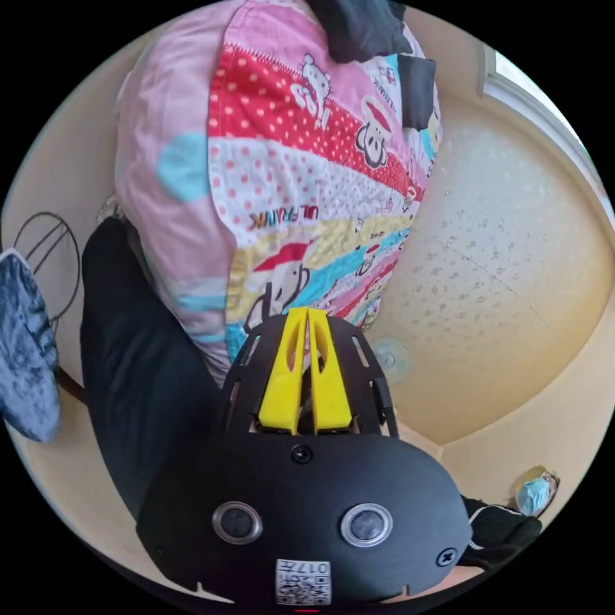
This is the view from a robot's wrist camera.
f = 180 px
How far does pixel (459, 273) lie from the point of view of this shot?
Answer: 1.25 metres
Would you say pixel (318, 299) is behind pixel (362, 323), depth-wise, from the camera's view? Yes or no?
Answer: No
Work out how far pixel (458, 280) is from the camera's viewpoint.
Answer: 1.28 metres
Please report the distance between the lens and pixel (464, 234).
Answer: 1.09 metres
